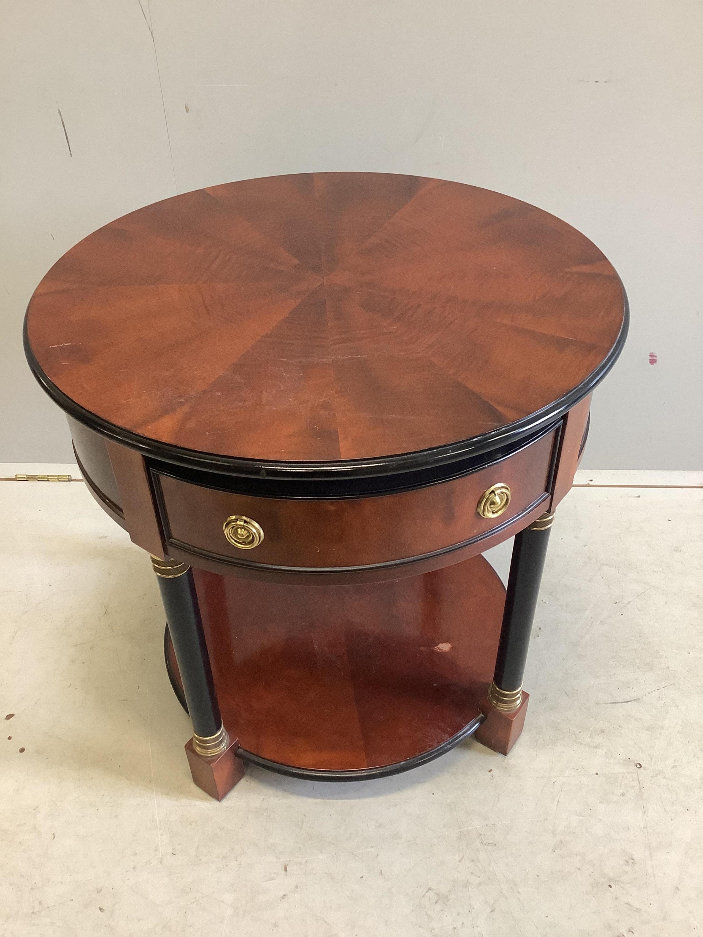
The spot at column 668, row 620 sits 1.8 meters from the camera.
The square plinth foot at column 216, row 769 sits 1.5 meters from the camera.
The lower tier shelf sits 1.7 meters from the camera.
The circular tabletop sits 1.2 meters from the camera.
